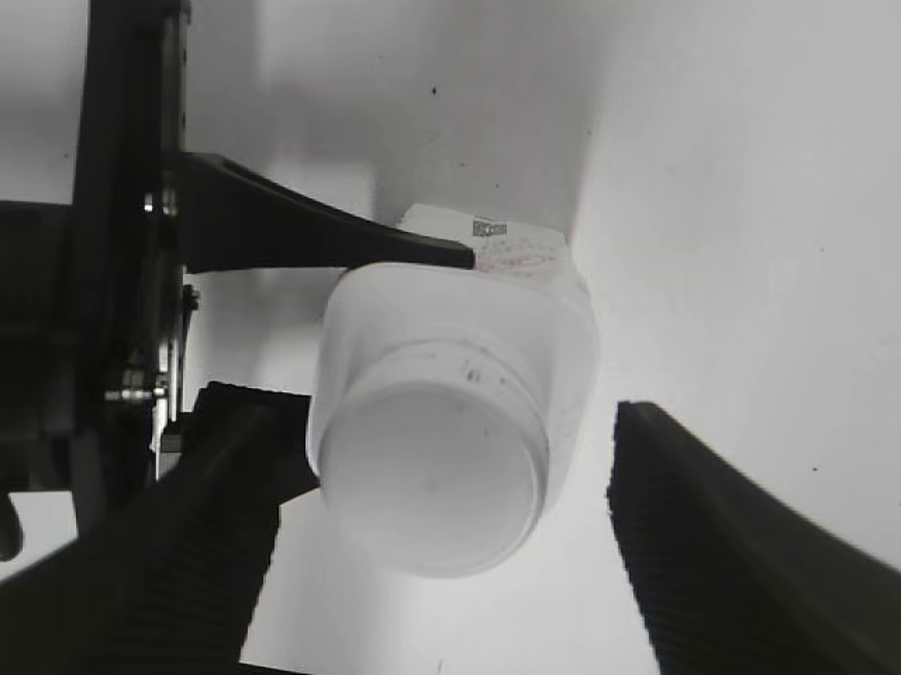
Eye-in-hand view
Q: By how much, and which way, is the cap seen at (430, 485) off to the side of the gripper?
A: 0.3 centimetres left
